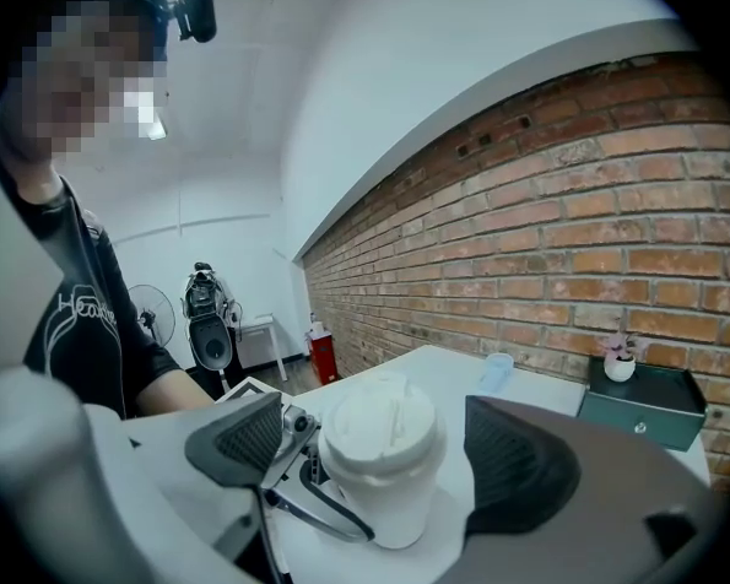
Give a pixel on the lid, and its distance along the optical axis in feet. It may not be in the frame, in which case answer 'N/A'.

(x=377, y=431), 0.3 ft

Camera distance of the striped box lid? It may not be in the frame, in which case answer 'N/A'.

N/A

Next, the distance between the surface at (x=420, y=317) and the surface at (x=314, y=226).

About 3.1 ft

